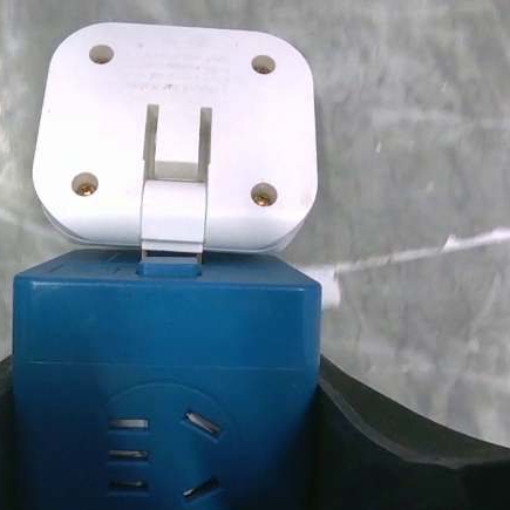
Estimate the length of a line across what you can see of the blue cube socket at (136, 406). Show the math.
Physical span ≈ 5.5 cm
Opposite edges: (17, 406), (311, 406)
Apparent span = 311 - 17 = 294 px
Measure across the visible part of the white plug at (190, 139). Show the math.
Physical span ≈ 6.4 cm
Opposite edges: (39, 130), (316, 147)
Apparent span = √((316 - 39)² + (147 - 130)²) = 278 px
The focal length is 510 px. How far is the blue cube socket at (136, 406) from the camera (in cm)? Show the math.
Distance from the camera = focal length · physical span / apparent span = 510 · 5.5 / 294 = 9.5 cm
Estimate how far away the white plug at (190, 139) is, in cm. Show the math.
Distance from the camera = focal length · physical span / apparent span = 510 · 6.4 / 278 = 11.7 cm
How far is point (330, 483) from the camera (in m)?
0.095
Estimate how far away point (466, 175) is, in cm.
15.1
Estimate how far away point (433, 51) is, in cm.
14.5
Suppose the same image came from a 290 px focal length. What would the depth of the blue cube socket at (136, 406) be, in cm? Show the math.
Distance from the camera = focal length · physical span / apparent span = 290 · 5.5 / 294 = 5.4 cm
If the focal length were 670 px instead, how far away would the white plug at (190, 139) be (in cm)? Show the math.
Distance from the camera = focal length · physical span / apparent span = 670 · 6.4 / 278 = 15.4 cm
